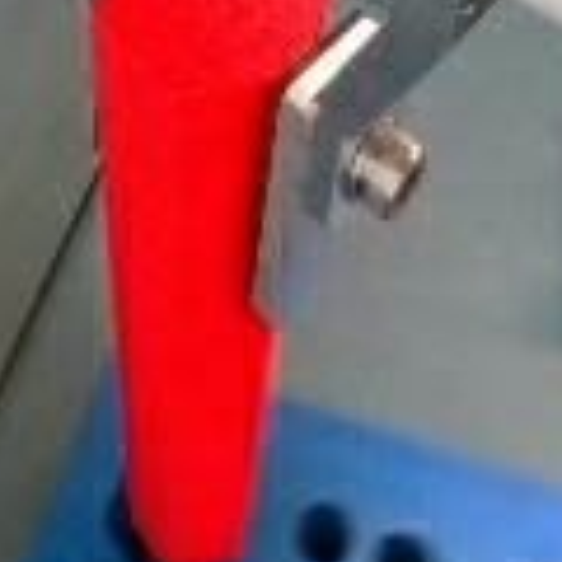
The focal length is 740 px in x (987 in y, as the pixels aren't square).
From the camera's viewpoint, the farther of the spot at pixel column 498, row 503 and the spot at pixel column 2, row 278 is the spot at pixel column 2, row 278.
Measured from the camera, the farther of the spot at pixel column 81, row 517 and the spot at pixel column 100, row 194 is the spot at pixel column 100, row 194.
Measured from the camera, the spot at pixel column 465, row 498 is 25.7 centimeters away.
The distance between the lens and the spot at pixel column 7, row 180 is 35.8 centimeters.
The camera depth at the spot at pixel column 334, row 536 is 26.0 centimeters.
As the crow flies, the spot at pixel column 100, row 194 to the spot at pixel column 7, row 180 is 6.0 centimeters.
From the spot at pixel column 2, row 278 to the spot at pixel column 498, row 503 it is 23.3 centimeters.
